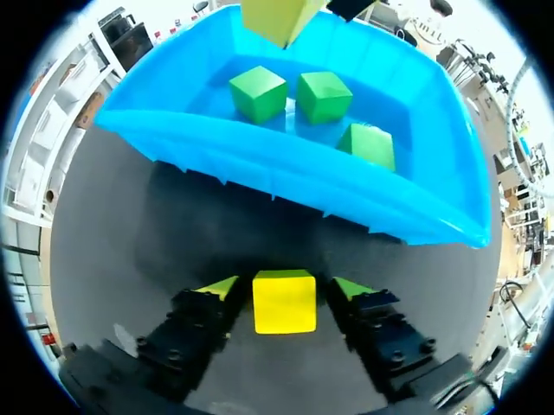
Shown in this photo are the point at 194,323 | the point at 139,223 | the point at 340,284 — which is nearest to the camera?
the point at 194,323

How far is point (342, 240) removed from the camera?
118 millimetres

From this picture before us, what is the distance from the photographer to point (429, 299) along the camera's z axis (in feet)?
0.363

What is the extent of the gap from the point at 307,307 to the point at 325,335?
2.01 inches

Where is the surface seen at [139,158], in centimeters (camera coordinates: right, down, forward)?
(-13.3, -4.8, 12.2)

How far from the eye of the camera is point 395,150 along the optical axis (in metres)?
0.133

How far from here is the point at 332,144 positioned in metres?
0.128

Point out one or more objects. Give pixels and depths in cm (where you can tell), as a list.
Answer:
- bench (112, 258)
- yellow cube (284, 301): 7.8 cm

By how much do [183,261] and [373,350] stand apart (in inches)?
4.74

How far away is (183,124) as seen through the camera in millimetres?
49

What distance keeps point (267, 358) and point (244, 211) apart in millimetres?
107

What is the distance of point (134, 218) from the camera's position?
0.365ft

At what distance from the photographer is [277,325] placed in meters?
0.075

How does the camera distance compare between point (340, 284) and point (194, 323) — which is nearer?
point (194, 323)

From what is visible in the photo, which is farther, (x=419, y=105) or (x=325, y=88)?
(x=419, y=105)

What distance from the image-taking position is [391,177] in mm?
48

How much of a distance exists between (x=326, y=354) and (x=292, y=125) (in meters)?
0.173

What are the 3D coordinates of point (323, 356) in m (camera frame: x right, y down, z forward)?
(0.028, 0.106, 0.100)
